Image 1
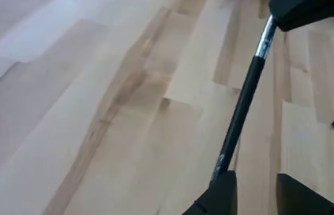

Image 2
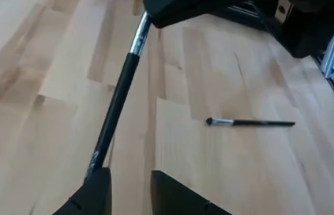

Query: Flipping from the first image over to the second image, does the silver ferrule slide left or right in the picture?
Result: left
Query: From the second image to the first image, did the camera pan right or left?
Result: left
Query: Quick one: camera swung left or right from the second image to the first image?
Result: left
